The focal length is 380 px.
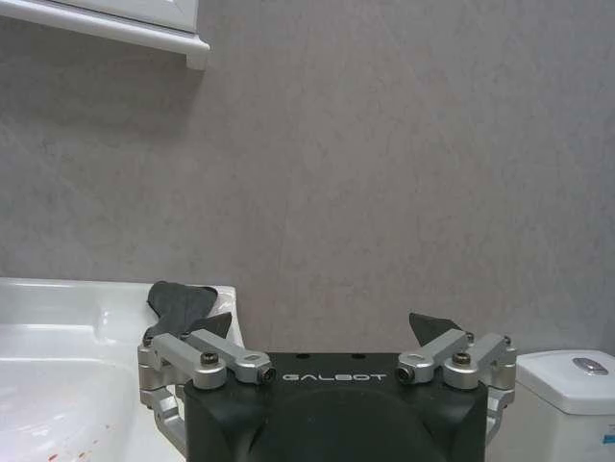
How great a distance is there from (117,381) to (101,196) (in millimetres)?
289

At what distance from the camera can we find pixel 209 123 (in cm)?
62.7

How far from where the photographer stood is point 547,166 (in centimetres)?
82.7

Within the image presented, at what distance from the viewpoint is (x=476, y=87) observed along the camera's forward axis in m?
0.740

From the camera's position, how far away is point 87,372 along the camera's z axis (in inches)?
20.63

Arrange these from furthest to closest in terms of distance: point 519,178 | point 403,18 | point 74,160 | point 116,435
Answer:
point 519,178 > point 403,18 > point 74,160 > point 116,435

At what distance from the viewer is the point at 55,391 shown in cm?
50.0

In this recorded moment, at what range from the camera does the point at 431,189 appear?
763 millimetres

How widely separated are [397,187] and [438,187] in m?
0.094

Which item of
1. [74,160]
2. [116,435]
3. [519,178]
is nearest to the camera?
[116,435]

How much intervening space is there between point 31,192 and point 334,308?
1.856 feet

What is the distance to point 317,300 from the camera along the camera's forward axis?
2.466 feet

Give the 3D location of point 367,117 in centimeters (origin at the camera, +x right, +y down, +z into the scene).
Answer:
(12.0, -21.3, 69.6)

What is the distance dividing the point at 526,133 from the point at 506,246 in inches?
9.85

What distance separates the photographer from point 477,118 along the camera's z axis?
0.756m

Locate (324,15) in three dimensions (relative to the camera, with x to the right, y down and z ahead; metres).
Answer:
(0.037, -0.371, 0.638)

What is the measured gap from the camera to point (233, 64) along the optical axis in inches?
24.29

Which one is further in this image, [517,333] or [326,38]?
[517,333]

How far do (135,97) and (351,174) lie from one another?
0.390 m

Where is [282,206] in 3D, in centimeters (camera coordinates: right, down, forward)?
(-3.7, -4.8, 69.1)

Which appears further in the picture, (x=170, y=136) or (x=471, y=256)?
(x=471, y=256)

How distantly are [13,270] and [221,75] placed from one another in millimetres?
460
